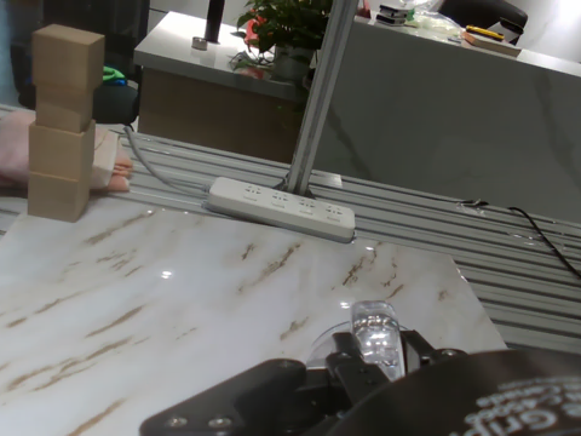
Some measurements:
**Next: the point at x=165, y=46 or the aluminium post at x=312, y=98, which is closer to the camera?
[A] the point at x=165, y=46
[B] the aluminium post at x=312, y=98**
B

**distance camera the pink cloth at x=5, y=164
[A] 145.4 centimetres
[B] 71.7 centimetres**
B

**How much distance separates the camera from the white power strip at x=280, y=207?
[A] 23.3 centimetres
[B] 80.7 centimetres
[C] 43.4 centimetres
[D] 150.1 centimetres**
B

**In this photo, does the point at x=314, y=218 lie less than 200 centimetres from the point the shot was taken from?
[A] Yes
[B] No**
A

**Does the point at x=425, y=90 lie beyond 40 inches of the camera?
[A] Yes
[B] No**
A

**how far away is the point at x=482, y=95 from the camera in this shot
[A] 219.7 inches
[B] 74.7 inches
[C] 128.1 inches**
B

